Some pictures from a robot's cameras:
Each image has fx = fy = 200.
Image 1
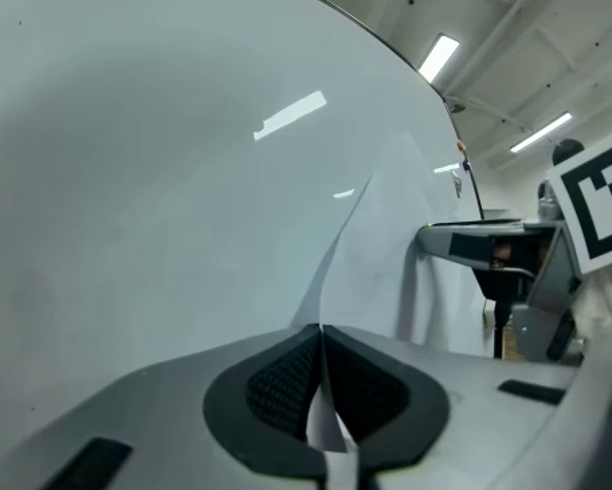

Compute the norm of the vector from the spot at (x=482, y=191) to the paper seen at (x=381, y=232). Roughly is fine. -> 542cm
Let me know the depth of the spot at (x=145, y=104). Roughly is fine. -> 8cm
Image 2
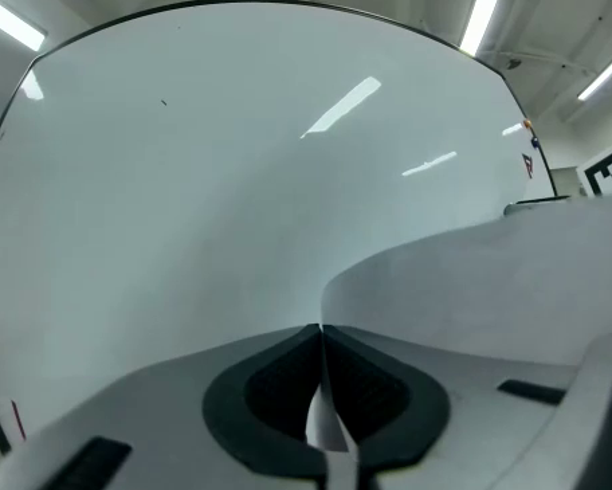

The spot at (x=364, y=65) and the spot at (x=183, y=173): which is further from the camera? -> The spot at (x=364, y=65)
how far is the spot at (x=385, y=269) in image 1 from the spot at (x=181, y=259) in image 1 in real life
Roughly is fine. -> 15cm
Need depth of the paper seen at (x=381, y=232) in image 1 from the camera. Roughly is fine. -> 17cm
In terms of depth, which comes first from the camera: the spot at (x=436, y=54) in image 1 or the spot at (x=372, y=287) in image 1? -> The spot at (x=372, y=287) in image 1
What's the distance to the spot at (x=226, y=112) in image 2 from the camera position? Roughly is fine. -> 17cm
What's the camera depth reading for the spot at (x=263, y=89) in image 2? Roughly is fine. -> 18cm
